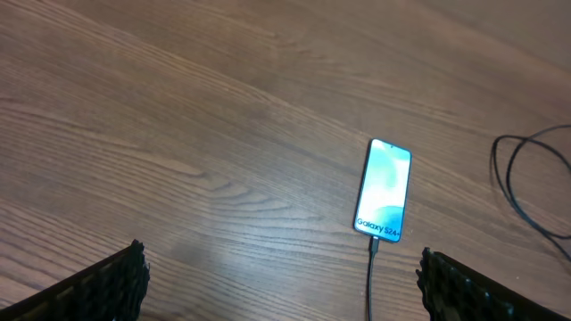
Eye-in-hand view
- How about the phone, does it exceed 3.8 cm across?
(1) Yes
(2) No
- (1) Yes
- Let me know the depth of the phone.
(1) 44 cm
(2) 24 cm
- (1) 44 cm
